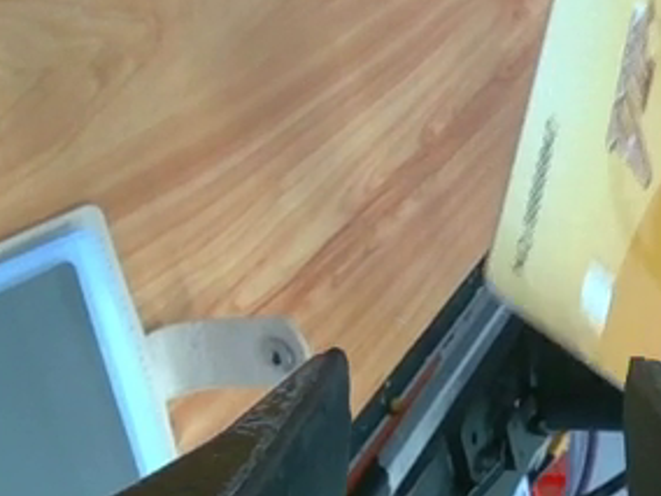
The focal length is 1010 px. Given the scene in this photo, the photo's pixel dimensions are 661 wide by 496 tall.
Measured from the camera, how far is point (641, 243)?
6.47 inches

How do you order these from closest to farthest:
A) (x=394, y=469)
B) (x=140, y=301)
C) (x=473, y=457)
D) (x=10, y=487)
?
(x=10, y=487) → (x=140, y=301) → (x=394, y=469) → (x=473, y=457)

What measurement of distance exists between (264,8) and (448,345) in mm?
186

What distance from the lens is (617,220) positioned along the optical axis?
6.23 inches

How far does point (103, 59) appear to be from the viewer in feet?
0.953

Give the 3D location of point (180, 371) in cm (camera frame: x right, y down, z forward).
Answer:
(-4.2, 3.6, 30.6)

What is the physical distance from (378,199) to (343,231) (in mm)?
30

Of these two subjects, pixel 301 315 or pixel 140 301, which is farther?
pixel 301 315

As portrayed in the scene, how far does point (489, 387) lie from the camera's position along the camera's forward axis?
0.488 metres

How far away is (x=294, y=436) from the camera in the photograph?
0.110 metres

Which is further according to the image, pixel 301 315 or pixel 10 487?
pixel 301 315

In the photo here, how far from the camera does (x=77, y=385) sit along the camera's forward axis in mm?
267

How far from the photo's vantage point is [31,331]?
256mm

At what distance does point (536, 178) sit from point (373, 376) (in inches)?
10.81

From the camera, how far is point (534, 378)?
1.706 ft

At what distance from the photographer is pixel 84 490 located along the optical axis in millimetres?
268

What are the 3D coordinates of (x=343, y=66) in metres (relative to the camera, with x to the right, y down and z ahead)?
(0.007, -0.071, 0.398)

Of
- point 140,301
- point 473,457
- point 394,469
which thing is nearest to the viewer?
point 140,301

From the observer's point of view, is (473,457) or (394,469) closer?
(394,469)

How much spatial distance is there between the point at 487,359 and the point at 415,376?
0.215 feet

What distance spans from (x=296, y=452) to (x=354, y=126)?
30.5cm

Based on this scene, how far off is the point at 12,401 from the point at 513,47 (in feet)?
1.223

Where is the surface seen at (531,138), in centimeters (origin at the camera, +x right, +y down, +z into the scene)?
(2.9, -1.6, 14.1)
